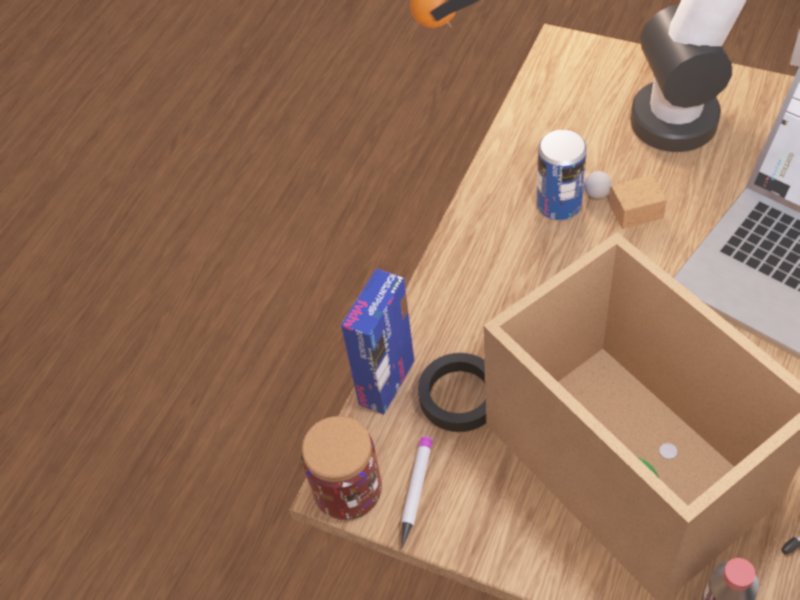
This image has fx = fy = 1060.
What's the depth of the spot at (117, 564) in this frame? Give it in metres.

Around 2.11m.

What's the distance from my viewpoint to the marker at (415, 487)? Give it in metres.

Around 1.27m.

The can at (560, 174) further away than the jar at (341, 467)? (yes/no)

Yes

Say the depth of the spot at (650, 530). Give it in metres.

Roughly 1.09m from the viewpoint.

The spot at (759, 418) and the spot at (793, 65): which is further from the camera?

My answer is the spot at (793, 65).

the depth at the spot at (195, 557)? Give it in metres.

Estimated at 2.10m.

